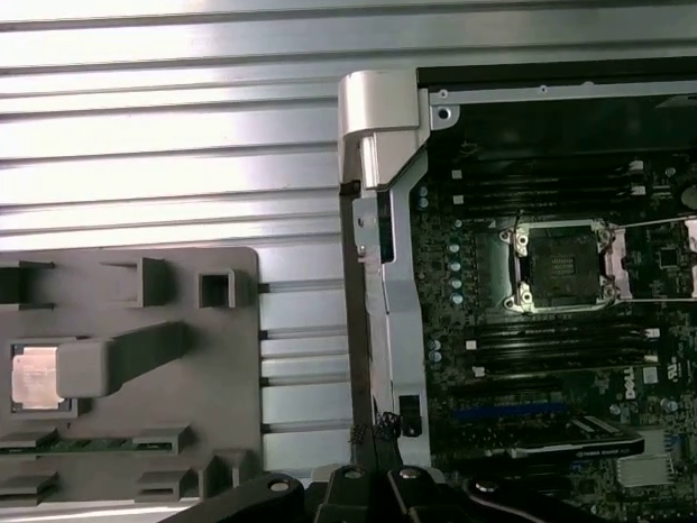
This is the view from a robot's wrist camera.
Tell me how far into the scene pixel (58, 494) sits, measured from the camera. About 36.0 cm.
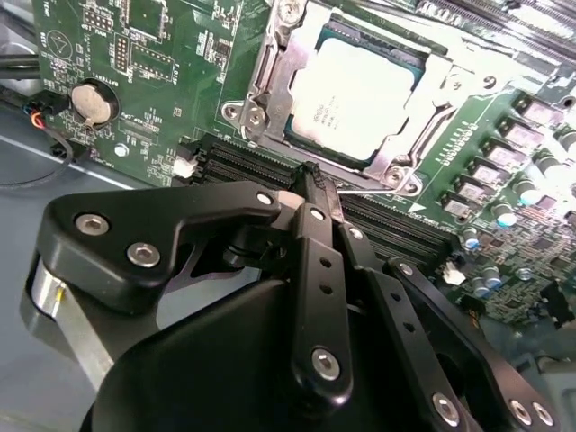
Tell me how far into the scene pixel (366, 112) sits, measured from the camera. About 15.0 cm.
